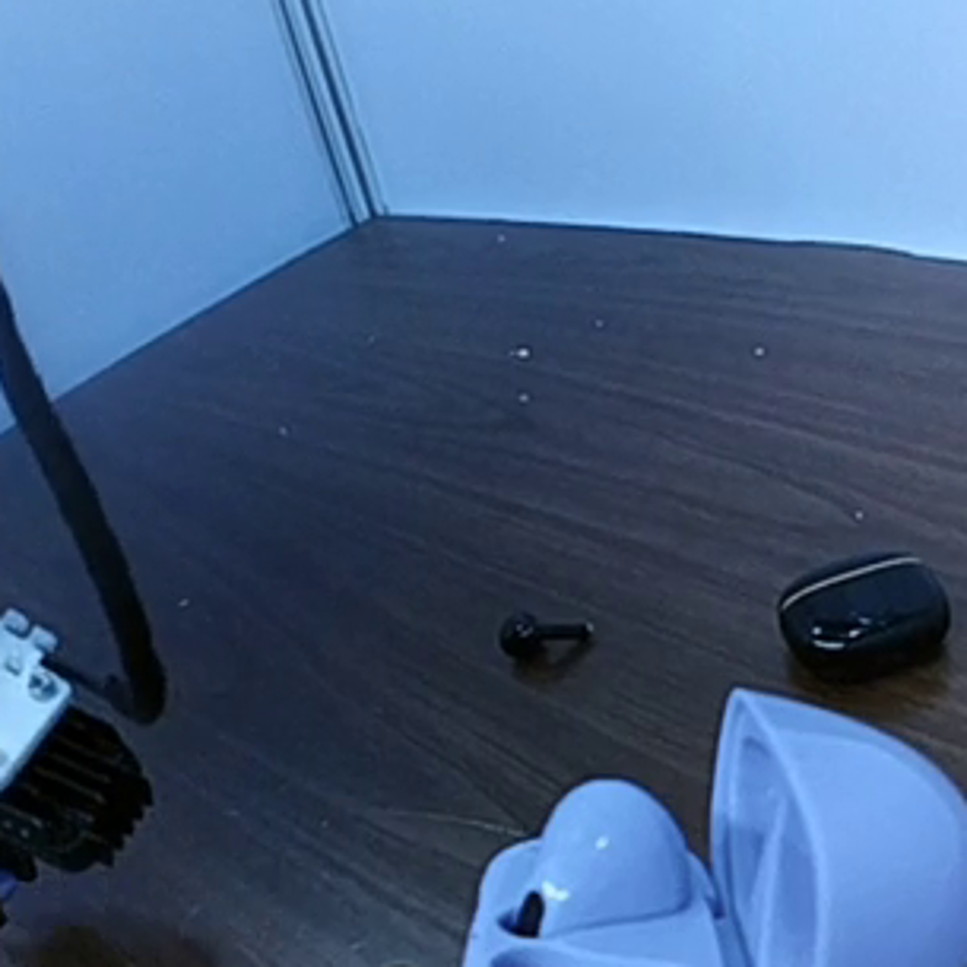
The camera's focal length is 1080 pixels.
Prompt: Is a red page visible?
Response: No

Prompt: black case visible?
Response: Yes

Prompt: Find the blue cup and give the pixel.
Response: I can't tell, because I don't see any blue cup.

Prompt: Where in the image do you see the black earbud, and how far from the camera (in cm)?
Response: [543, 638], 37.9 cm

